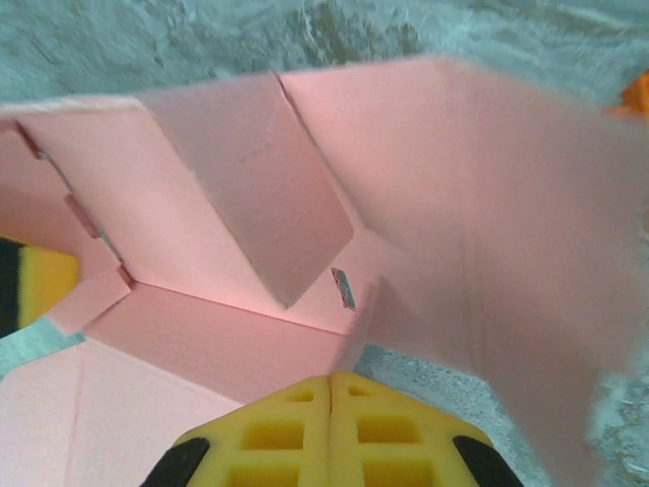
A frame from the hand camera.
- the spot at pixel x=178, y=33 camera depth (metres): 0.315
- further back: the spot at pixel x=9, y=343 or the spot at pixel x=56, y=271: spot at pixel x=9, y=343
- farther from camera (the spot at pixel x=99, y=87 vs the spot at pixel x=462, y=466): spot at pixel x=99, y=87
